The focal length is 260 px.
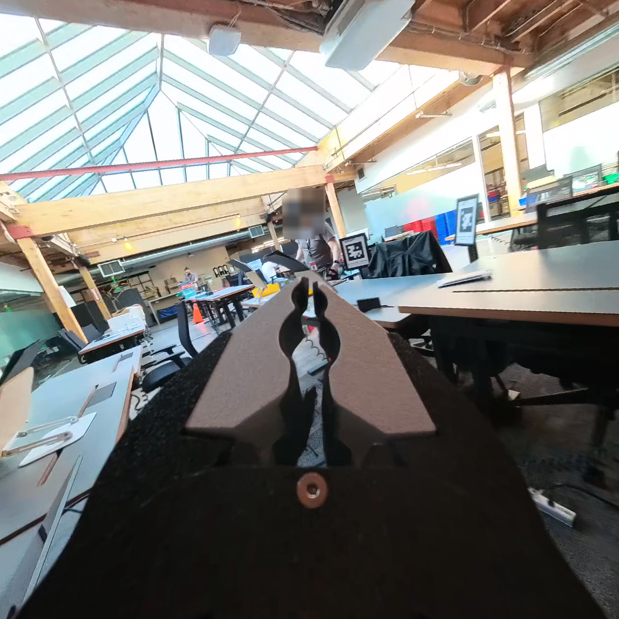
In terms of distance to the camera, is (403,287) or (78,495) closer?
(78,495)

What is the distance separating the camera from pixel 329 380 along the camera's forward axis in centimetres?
7.7

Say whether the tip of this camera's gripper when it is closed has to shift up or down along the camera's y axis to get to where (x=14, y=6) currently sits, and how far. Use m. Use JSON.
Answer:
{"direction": "up", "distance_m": 1.699}

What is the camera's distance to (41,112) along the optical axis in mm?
4760

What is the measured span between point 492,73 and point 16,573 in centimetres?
675.9

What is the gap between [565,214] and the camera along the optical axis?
3.882ft

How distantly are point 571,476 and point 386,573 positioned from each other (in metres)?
1.543

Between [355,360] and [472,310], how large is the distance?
36.00 inches

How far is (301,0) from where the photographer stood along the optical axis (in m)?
2.218

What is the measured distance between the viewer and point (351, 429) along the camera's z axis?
2.70 inches

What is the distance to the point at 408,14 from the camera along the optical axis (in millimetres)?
2041

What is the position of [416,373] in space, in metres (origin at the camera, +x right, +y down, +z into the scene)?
(0.033, 0.020, 0.079)

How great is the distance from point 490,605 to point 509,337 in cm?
99.0

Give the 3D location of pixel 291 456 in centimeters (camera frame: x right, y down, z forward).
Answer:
(-9.8, 79.0, 139.6)

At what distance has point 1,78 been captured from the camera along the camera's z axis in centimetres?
369.5

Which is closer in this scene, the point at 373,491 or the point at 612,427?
the point at 373,491

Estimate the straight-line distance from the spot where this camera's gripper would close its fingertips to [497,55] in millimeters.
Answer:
6164

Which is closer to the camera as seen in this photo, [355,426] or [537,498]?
[355,426]

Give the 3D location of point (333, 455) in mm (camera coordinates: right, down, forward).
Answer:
(105, 627, 1119)

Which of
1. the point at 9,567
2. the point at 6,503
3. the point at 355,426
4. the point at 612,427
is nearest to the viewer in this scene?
the point at 355,426

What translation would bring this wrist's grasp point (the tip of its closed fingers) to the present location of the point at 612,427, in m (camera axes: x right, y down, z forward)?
(1.339, 0.539, 0.996)

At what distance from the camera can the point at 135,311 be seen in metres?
4.766

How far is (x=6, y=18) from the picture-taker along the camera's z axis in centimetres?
324.7

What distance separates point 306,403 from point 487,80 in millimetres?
6693

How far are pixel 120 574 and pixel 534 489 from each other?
148.5cm

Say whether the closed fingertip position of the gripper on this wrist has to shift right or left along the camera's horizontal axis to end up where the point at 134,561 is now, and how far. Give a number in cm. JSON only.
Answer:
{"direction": "left", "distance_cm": 2.8}

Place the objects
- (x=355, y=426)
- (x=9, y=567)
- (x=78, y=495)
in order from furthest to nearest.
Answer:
(x=78, y=495), (x=9, y=567), (x=355, y=426)
